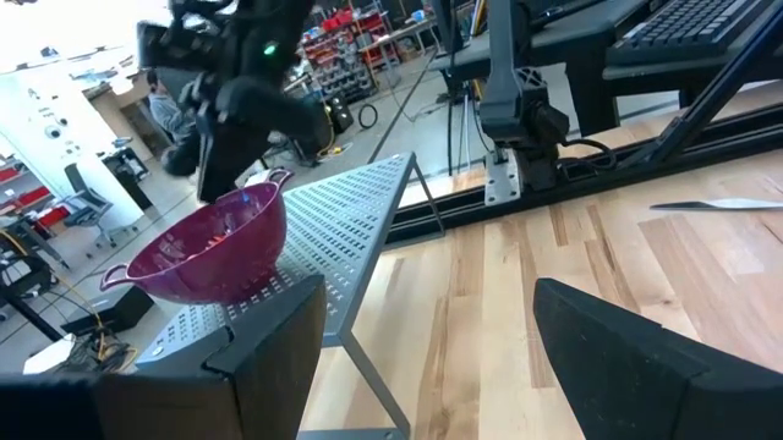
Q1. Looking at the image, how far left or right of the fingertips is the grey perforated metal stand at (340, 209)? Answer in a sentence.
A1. The left/right displacement of the grey perforated metal stand relative to the tool tip is 7.4 cm to the left.

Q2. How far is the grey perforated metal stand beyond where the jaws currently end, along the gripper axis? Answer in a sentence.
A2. Counting only the direction the gripper points, the grey perforated metal stand is ahead of the jaw tips by 33.8 cm.

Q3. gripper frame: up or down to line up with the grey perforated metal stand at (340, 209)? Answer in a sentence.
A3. In the gripper frame, the vertical direction toward the grey perforated metal stand at (340, 209) is down.

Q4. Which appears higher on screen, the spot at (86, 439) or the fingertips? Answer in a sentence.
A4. The fingertips are higher in the image.

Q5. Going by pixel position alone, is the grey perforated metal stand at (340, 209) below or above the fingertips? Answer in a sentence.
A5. In the photo, the grey perforated metal stand at (340, 209) is above the fingertips.

